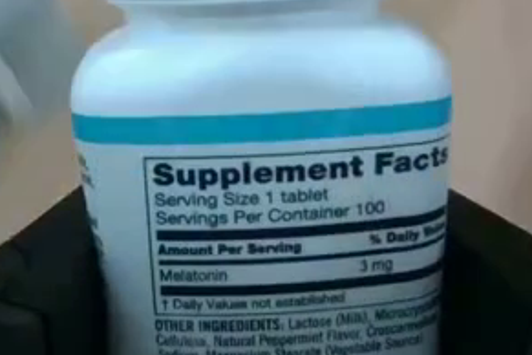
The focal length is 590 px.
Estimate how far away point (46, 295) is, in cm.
6.3
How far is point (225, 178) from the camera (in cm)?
6.7
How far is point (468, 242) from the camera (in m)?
0.074
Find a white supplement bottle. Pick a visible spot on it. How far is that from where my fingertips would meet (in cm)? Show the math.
Where the fingertips would meet: at (248, 196), depth ≈ 11.0 cm
White supplement bottle: at (264, 96), depth ≈ 6.6 cm
Ahead = object depth − fingertip depth = 6.6 − 11.0 = -4.4 cm
Right of the fingertips ≈ -0.2 cm
Down from the fingertips ≈ -1.9 cm
Distance = √(ahead² + right² + down²) = √((-4.4)² + (-0.2)² + (-1.9)²) = 4.8 cm
